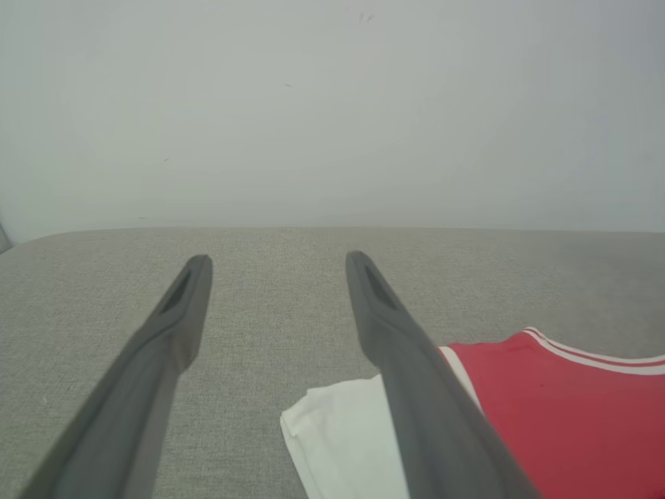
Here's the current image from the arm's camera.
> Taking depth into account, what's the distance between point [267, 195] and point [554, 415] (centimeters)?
48.8 centimeters.
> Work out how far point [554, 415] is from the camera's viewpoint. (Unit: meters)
0.237 meters.
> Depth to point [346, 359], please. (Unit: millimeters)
265 millimeters.
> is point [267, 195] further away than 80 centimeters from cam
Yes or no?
No.
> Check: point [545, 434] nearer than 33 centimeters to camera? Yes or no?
Yes.
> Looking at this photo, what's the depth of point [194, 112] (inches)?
19.9 inches.
